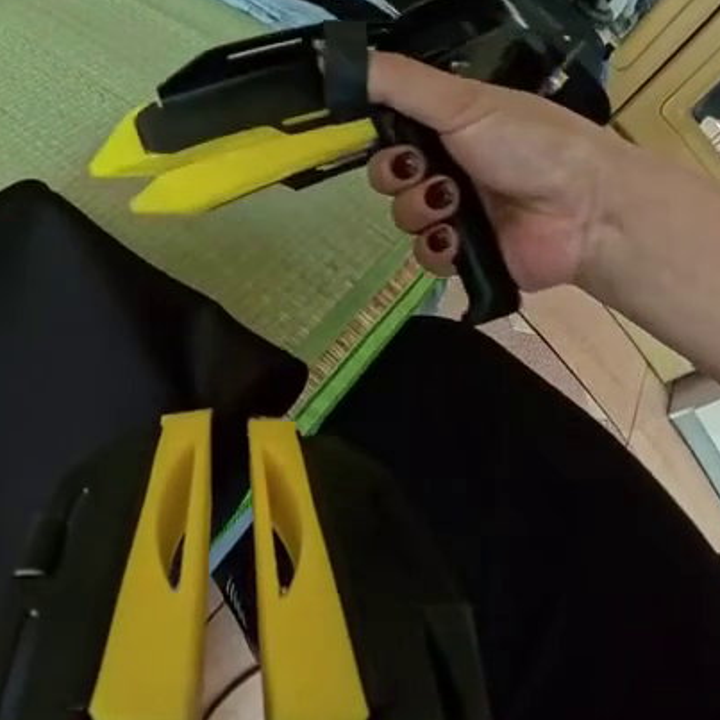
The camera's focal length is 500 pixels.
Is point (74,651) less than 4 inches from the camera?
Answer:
Yes.
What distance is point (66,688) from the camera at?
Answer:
Approximately 2.0 inches.
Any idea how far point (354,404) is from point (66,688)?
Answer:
Approximately 13.2 inches.
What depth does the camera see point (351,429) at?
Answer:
Approximately 14.6 inches.
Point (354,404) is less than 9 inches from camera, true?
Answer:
No.
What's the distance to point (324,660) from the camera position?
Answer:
Approximately 2.6 inches.
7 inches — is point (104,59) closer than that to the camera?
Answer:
No.
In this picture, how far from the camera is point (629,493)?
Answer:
Approximately 13.0 inches.
